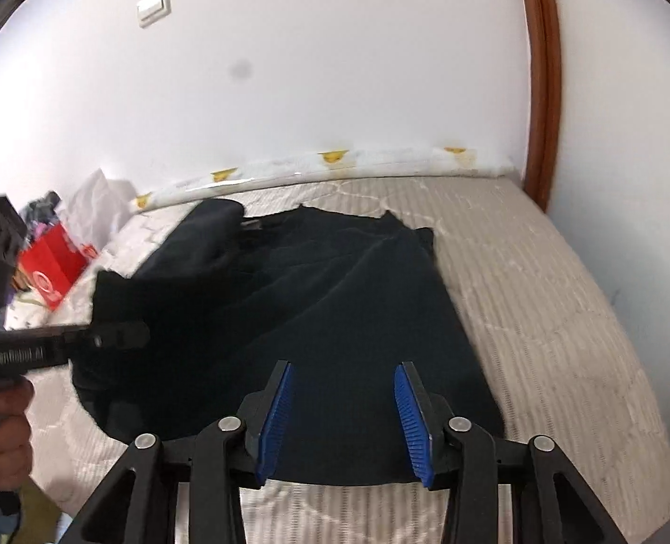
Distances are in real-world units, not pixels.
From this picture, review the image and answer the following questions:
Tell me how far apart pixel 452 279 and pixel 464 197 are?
8.91 inches

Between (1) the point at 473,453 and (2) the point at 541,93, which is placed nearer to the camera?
(1) the point at 473,453

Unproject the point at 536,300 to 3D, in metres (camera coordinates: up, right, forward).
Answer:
(-0.028, 0.226, 0.270)

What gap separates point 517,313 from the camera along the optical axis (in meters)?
0.263

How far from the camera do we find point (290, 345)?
0.812 ft

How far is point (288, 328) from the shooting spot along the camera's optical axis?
0.860 feet

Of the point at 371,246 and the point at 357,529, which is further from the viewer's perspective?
the point at 371,246

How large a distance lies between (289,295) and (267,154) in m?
0.436

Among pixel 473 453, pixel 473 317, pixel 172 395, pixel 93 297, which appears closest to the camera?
pixel 473 453

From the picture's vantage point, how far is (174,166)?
61.7cm

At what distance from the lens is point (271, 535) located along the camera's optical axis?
0.140 metres

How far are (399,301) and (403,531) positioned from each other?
0.660ft

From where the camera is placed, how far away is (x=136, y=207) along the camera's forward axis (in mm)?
614

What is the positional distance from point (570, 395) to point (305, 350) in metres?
0.248

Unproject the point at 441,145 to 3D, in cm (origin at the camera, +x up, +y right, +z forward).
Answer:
(27.6, 22.5, 55.7)

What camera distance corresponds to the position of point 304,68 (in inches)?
19.00

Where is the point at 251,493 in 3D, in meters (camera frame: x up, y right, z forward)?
(-0.166, -0.065, 0.167)

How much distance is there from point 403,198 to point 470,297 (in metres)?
0.243

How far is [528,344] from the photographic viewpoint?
0.232 m

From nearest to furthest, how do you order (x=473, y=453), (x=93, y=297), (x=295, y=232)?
(x=473, y=453), (x=93, y=297), (x=295, y=232)

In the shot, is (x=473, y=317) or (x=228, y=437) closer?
(x=228, y=437)

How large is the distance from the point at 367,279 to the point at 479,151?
0.469 m

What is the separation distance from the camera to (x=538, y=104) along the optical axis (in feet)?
1.365
